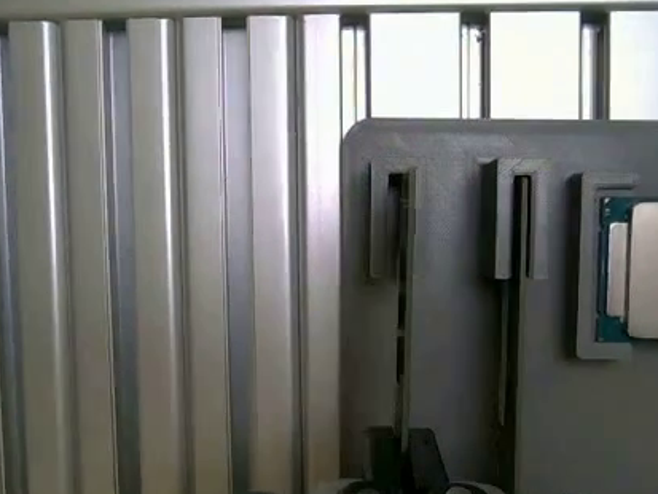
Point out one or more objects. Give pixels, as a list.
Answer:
- ram (402,300)

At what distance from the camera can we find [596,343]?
7.42 inches

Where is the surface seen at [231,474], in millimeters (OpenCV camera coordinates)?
(-33, 78, 213)

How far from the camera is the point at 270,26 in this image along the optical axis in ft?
0.689

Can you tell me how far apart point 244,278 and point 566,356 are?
0.109 m

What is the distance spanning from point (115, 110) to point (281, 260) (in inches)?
2.99

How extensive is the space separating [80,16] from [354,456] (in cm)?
17.3

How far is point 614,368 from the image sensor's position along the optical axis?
7.80 inches

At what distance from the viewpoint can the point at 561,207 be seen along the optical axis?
0.197m

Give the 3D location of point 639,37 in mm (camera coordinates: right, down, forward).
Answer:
(102, -69, 204)

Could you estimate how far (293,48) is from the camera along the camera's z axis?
211mm

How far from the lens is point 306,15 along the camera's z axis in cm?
21.0

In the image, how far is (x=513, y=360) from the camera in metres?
0.187

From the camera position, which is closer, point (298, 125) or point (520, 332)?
point (520, 332)

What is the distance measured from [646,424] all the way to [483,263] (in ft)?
0.250

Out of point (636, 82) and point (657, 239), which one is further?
point (636, 82)

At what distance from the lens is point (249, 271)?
0.699ft
